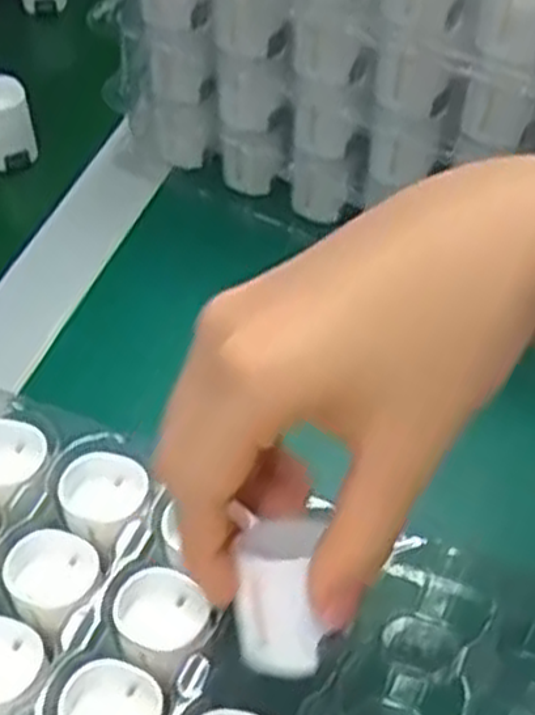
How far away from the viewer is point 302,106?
45.1 centimetres

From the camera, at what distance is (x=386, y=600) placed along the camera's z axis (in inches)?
13.62

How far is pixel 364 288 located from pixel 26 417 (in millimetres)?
163

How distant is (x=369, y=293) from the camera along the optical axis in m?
0.24

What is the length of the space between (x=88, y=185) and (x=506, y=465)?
0.26 meters

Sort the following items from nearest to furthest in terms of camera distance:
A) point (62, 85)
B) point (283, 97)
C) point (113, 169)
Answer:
point (283, 97) < point (113, 169) < point (62, 85)

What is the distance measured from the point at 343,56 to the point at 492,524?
0.20 meters

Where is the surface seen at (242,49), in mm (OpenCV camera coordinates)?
(-11, -134, 451)

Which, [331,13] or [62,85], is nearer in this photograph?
[331,13]

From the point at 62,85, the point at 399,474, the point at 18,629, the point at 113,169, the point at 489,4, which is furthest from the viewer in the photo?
the point at 62,85

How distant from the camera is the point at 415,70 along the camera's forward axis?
15.92 inches

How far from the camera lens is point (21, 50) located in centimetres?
66.3

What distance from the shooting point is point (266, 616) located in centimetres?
26.5

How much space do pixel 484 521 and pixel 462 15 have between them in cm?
20.2

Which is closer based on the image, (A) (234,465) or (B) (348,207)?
(A) (234,465)

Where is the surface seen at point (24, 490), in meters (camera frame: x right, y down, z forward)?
(-0.085, 0.047, 0.334)

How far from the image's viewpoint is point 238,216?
19.59 inches

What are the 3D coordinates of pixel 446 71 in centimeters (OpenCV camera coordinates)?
(7.1, -11.0, 40.0)

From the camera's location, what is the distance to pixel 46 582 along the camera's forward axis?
326mm

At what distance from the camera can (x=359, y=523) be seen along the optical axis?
245mm

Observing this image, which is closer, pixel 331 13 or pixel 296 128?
pixel 331 13

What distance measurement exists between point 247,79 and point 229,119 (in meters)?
0.03

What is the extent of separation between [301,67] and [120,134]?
0.376 feet
